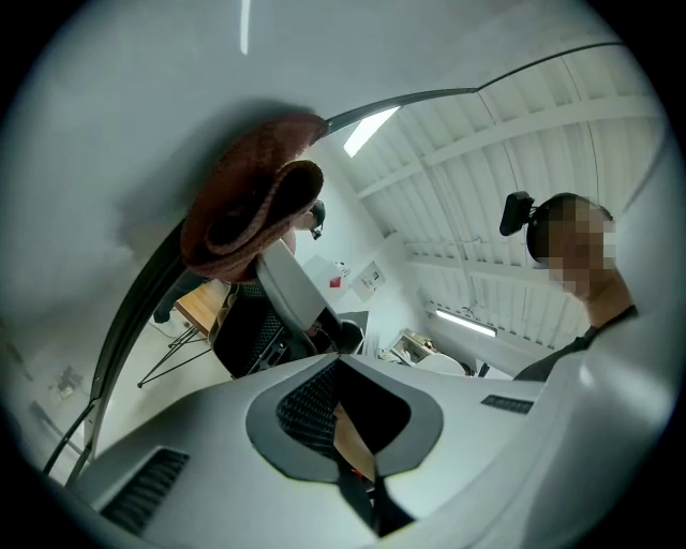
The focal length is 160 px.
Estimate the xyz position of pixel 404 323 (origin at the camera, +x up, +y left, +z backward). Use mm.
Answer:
(-1187, -1446, -3354)

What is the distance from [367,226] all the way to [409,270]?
1.26 metres

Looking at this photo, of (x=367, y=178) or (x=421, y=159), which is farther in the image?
(x=367, y=178)

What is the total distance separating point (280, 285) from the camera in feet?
0.41

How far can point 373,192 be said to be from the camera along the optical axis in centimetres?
255.7

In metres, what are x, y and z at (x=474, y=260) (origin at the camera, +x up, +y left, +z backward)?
(0.131, -1.829, -1.830)

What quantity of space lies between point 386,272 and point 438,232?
45.71 inches

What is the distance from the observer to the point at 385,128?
1493mm

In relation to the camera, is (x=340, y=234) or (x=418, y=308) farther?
(x=418, y=308)

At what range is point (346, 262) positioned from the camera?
9.189 feet

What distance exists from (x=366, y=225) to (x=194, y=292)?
2.69 metres

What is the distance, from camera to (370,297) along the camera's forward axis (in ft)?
9.32

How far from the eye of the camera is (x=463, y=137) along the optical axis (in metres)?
0.98

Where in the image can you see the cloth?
[251, 203]

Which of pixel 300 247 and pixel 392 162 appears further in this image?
pixel 300 247

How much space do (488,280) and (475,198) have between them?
121.3cm

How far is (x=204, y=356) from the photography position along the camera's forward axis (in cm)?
104.9

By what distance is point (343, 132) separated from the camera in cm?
197.5
